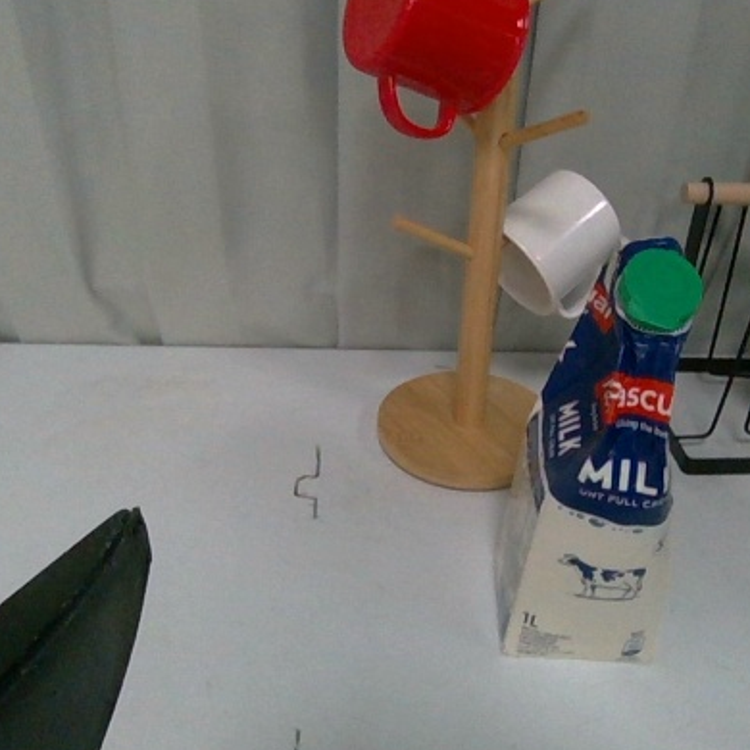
Along the gripper's pointing direction, would the milk at column 595, row 460 lie beyond a 20 cm advance? No.
I need to center on the milk at column 595, row 460. Shift left or right? right
